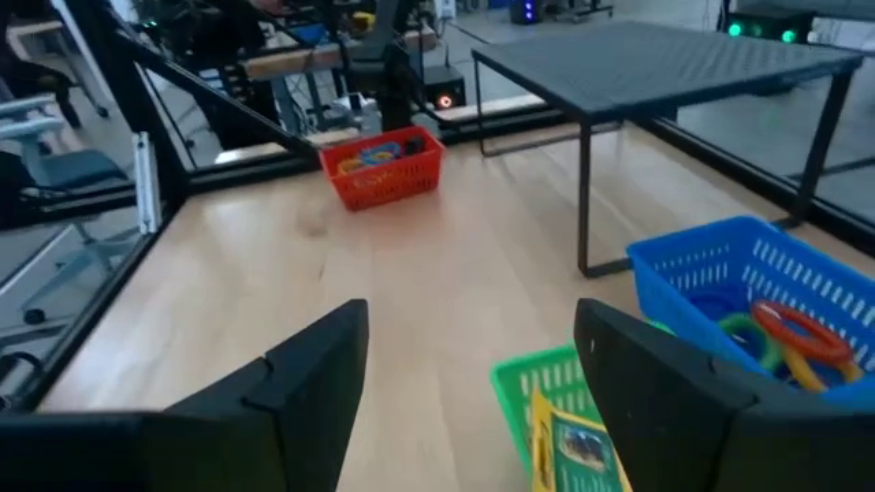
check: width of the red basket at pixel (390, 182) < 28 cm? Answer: yes
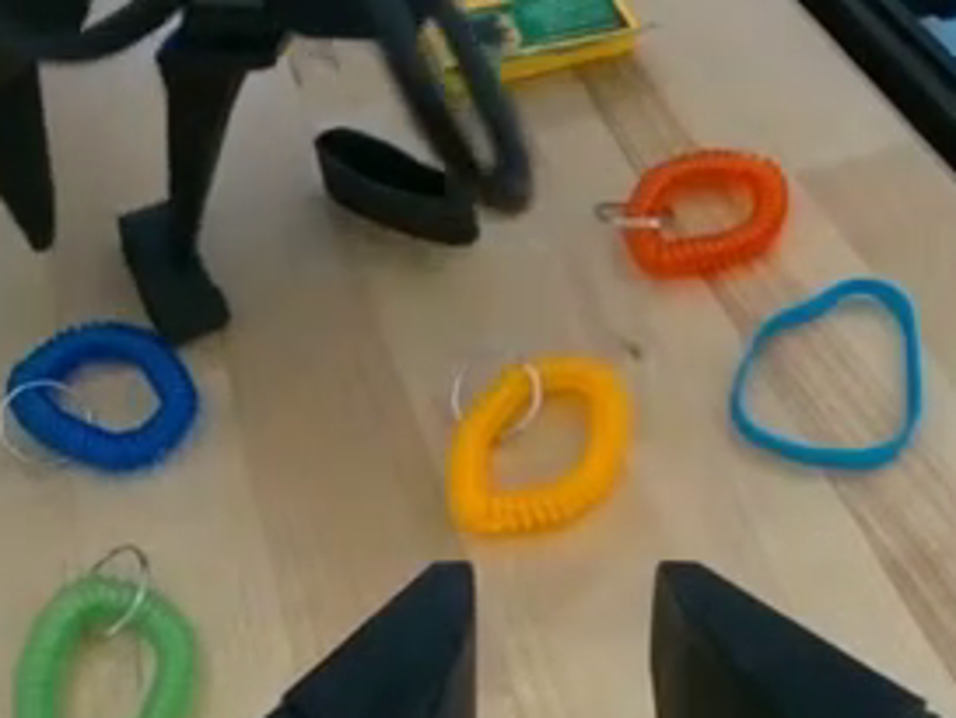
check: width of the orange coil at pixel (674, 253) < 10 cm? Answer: yes
